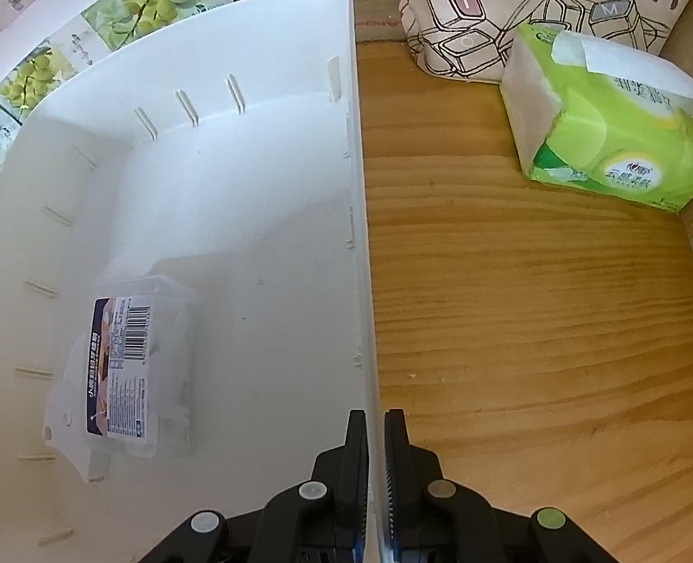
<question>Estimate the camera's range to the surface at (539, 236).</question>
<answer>180 mm.</answer>
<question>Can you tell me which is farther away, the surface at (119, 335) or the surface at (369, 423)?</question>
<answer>The surface at (119, 335).</answer>
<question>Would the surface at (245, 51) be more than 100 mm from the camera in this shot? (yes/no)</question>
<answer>Yes.</answer>
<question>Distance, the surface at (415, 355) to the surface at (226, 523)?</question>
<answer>122 mm.</answer>
